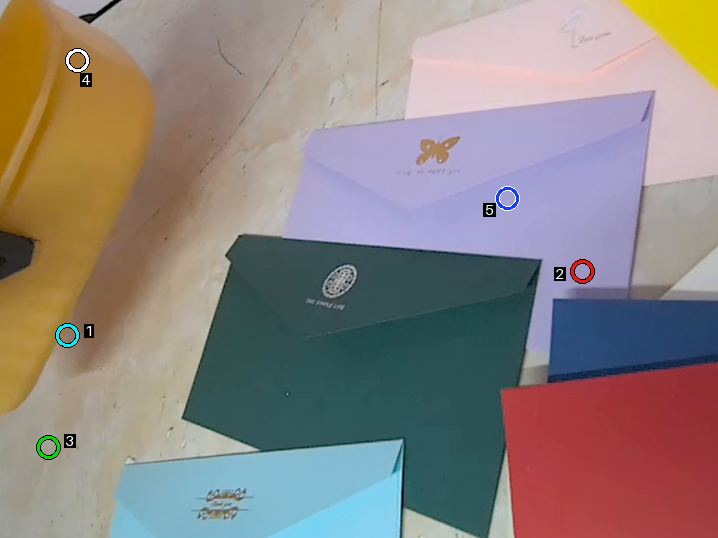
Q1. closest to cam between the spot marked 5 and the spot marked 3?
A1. Looks like the spot marked 5.

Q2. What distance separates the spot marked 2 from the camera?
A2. It's 27.3 centimetres away.

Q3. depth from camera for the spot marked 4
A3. Maybe 38.5 centimetres.

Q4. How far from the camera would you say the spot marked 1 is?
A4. That's 55.4 centimetres.

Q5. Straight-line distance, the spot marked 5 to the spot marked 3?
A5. About 38.6 centimetres.

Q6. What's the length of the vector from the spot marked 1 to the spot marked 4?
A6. Around 23.9 centimetres, point to point.

